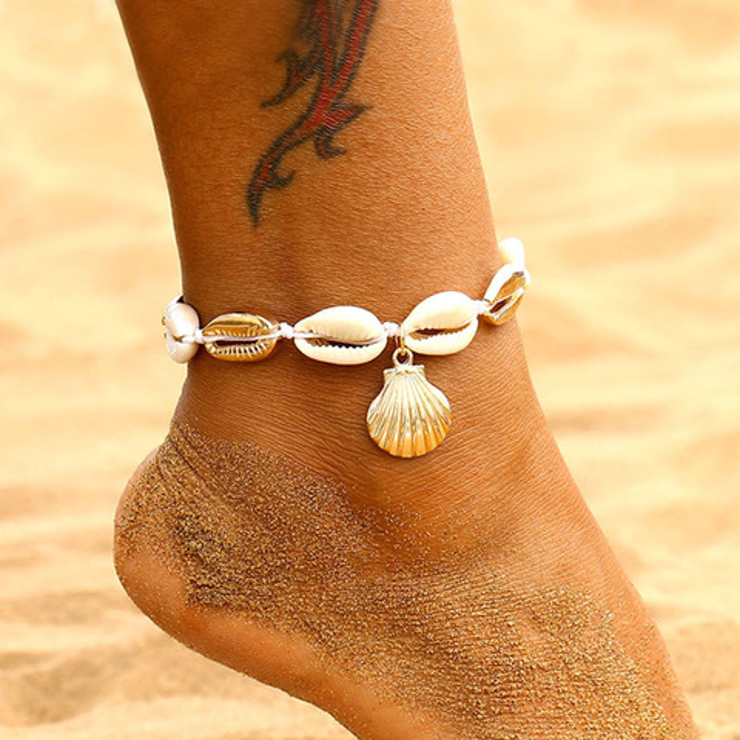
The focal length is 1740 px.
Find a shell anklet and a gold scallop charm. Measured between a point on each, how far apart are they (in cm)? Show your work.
Shell anklet: pixel (363, 343), depth ~ 35.3 cm
Gold scallop charm: pixel (407, 410), depth ~ 35.2 cm
Offset in the image plane ~ 1.6 cm
Depth offset = 35.3 - 35.2 = 0.1 cm
Total distance = sqrt(offset in the image plane**2 + depth offset**2) = sqrt(1.6**2 + 0.1**2) = 1.6 cm
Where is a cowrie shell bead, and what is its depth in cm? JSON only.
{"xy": [341, 335], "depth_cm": 35.1}
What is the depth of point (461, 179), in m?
0.36
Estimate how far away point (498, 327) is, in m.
0.37
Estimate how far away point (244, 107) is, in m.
0.35
